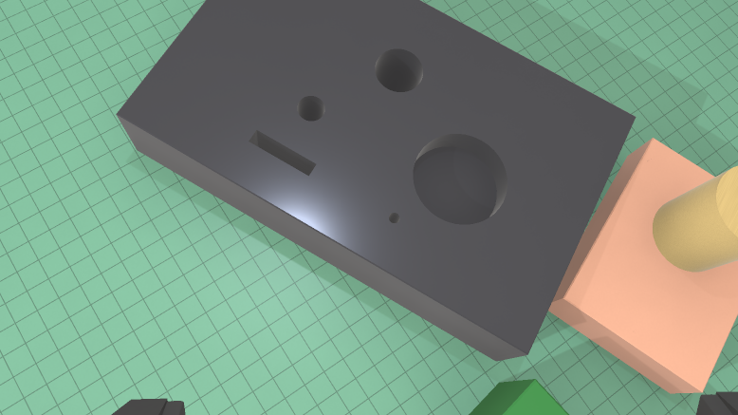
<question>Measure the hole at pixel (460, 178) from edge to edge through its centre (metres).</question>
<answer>0.040 metres</answer>
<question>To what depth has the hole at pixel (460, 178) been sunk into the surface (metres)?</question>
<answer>0.014 metres</answer>
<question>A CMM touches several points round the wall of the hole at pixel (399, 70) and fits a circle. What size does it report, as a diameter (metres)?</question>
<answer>0.021 metres</answer>
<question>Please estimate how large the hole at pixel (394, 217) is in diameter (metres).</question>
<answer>0.005 metres</answer>
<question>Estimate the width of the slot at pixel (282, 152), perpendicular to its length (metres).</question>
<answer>0.006 metres</answer>
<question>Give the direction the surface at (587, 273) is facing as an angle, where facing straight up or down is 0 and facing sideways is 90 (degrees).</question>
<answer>0°</answer>
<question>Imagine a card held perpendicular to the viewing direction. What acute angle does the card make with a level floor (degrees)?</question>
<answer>18°</answer>
